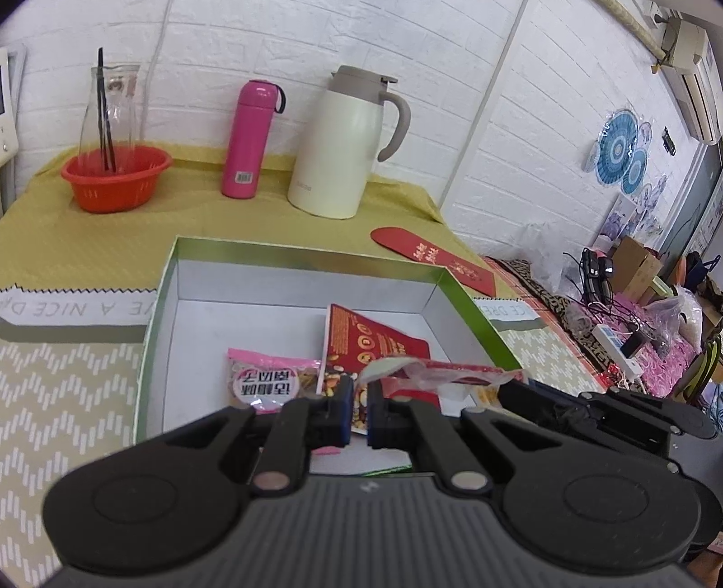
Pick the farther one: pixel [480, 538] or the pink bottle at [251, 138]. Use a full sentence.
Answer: Of pixel [480, 538] and the pink bottle at [251, 138], the one farther from the camera is the pink bottle at [251, 138].
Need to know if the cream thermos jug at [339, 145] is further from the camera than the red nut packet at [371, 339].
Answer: yep
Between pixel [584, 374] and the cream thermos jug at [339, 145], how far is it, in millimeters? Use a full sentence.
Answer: The actual distance between the cream thermos jug at [339, 145] and pixel [584, 374] is close to 521 millimeters.
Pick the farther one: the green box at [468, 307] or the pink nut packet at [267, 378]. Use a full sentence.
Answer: Depth comparison of the green box at [468, 307] and the pink nut packet at [267, 378]: the farther is the green box.
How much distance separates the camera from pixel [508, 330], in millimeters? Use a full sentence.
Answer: The camera is separated from pixel [508, 330] by 447 millimeters.
